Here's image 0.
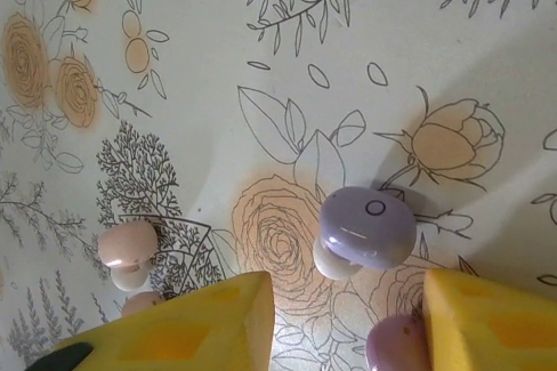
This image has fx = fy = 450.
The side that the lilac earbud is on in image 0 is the right.
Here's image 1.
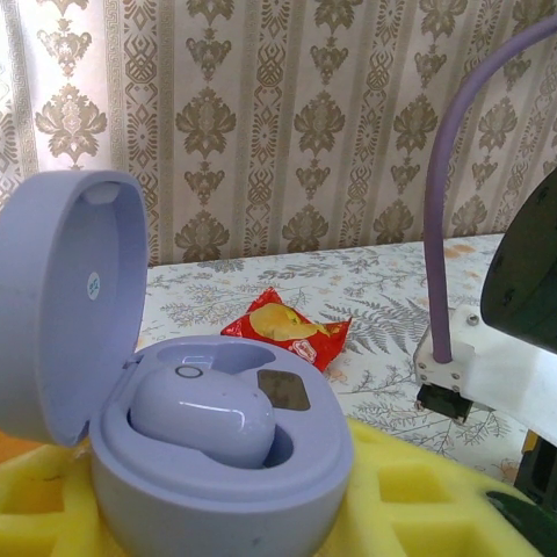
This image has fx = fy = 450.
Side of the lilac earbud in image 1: left.
